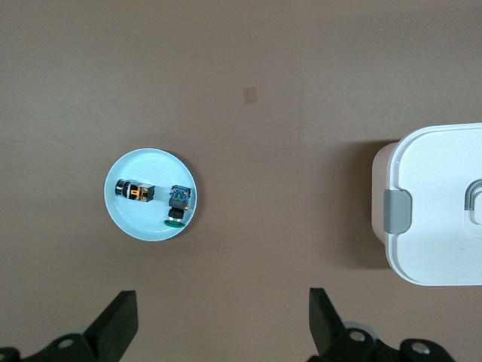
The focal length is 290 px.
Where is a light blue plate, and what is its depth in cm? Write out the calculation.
Location: (153, 166)
Opposite edges: (104, 194), (196, 194)
Apparent span = 196 - 104 = 92 px
Real span ≈ 18.6 cm
Depth = focal length · real span / apparent span = 290 · 18.6 / 92 = 58.6 cm
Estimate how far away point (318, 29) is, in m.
0.535
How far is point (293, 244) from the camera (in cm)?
59.2
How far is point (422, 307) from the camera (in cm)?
59.5
